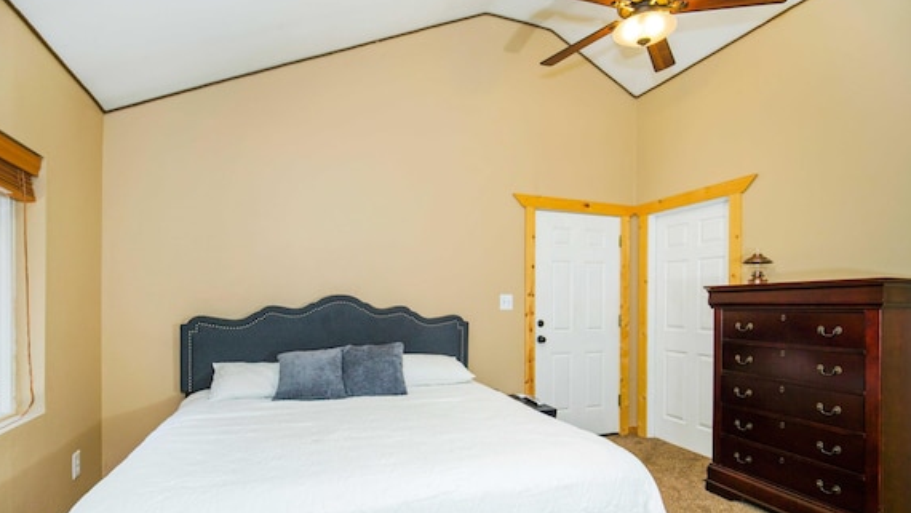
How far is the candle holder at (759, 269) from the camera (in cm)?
294.9
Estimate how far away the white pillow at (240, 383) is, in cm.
257.6
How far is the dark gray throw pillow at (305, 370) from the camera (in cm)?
256.6
